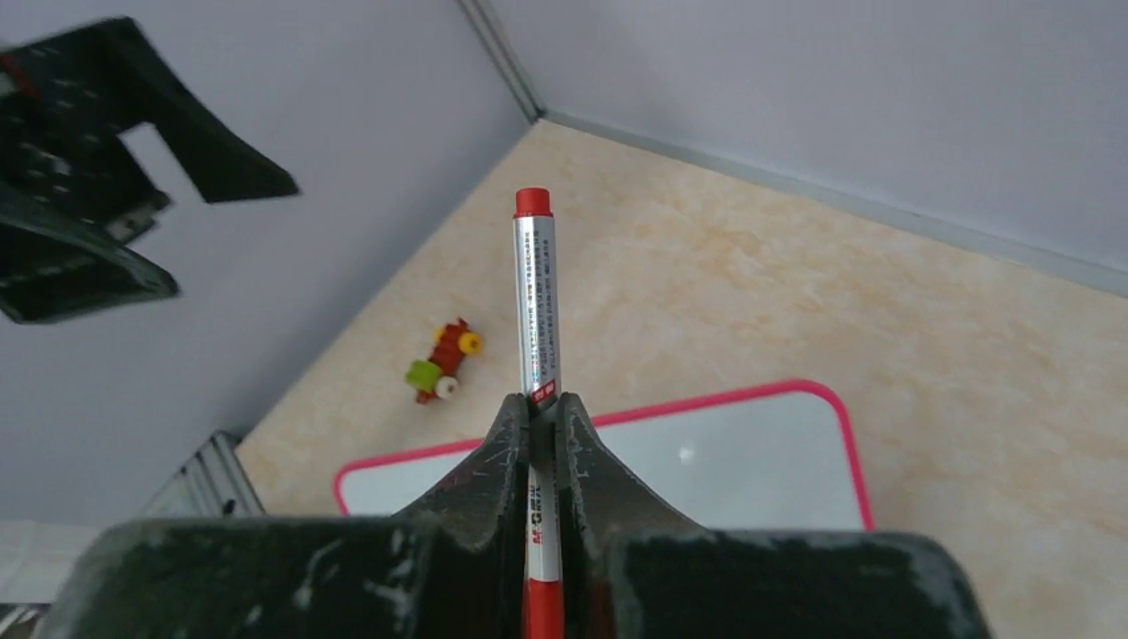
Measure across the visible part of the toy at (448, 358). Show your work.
True span ≈ 10.8 cm
Edges: (416, 399), (470, 330)
Span in pixels = √((470 − 416)² + (399 − 330)²) = 88 px
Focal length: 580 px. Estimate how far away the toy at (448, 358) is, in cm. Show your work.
Distance = focal length × true span ÷ span in pixels = 580 × 10.8 ÷ 88 = 71.2 cm
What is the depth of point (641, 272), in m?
0.696
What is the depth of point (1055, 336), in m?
0.473
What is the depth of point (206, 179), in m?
0.327
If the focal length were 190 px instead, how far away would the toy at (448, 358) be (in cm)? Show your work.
Distance = focal length × true span ÷ span in pixels = 190 × 10.8 ÷ 88 = 23.3 cm
